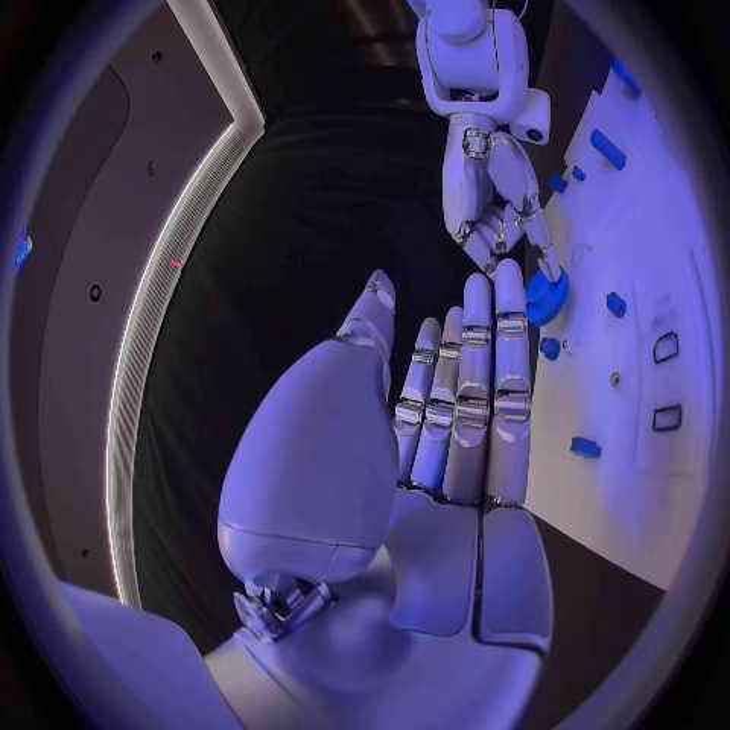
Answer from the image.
Depth estimate for the point at (248, 180), please. In cm, please.
approx. 98 cm

Depth estimate for the point at (376, 199), please. In cm, please.
approx. 71 cm

Depth estimate for the point at (355, 148), please. In cm, please.
approx. 80 cm

Depth estimate for the point at (415, 241), please. In cm, please.
approx. 65 cm

